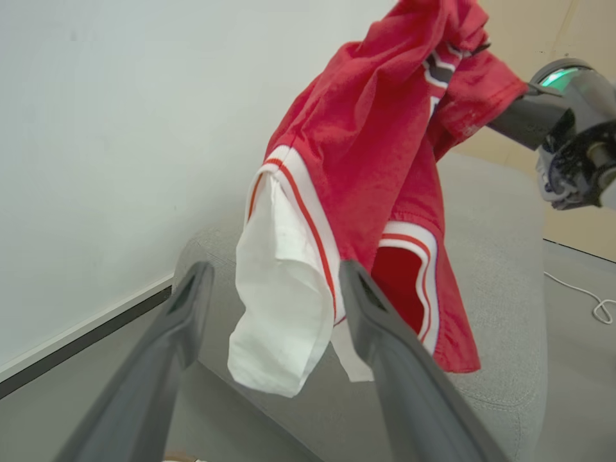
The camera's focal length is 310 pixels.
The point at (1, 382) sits 499 mm from the camera.
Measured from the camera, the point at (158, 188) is 693 mm away.
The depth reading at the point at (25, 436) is 477 mm.
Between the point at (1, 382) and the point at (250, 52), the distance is 920 mm.
